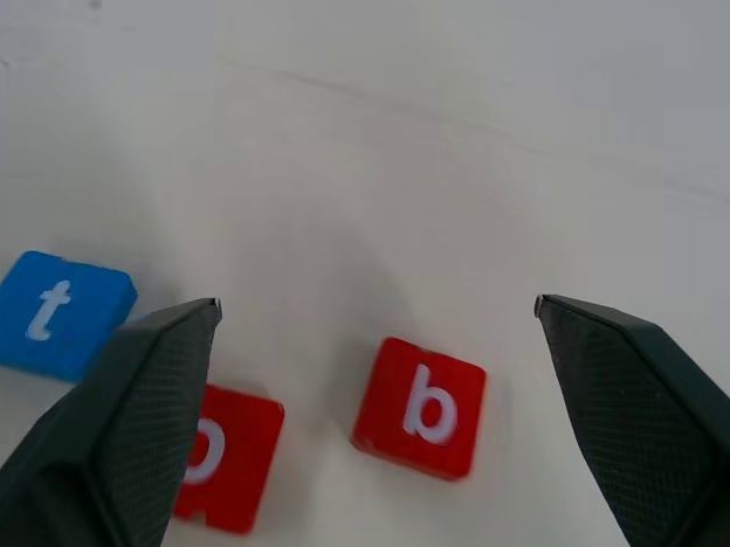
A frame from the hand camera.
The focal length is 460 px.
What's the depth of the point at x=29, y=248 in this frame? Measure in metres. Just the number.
0.139

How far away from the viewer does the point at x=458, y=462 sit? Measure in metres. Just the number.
0.115

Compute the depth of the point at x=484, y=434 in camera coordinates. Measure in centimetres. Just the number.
12.5

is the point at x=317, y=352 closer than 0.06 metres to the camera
no

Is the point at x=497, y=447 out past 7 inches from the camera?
no

